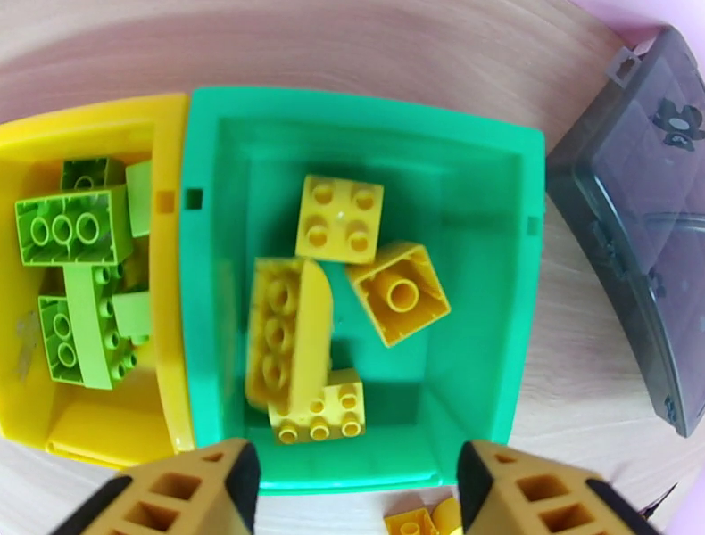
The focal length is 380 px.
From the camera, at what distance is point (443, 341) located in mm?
182

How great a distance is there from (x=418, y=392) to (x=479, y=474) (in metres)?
0.131

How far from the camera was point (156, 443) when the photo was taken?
0.159 meters

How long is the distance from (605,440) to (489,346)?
23.7 centimetres

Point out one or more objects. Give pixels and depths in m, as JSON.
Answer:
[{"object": "yellow bin", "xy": [94, 121], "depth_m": 0.093}, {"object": "green bin", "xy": [353, 112], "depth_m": 0.105}, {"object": "dark grey tray", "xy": [638, 201], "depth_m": 0.149}]

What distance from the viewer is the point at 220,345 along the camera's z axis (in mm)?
118

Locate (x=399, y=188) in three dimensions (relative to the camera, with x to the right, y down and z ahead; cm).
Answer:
(2.3, -4.0, 18.6)

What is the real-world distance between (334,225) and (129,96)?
13.8cm

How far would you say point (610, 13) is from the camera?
0.580ft

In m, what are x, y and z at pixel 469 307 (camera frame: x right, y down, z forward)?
(0.050, 0.017, 0.155)

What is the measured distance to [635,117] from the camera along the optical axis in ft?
0.471

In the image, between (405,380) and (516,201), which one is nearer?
(516,201)

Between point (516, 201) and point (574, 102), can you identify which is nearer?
point (516, 201)

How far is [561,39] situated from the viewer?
0.189m

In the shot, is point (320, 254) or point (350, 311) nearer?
point (320, 254)

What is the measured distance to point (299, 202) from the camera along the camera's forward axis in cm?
18.1

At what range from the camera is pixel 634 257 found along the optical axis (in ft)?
0.506

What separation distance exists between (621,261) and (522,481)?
159 mm
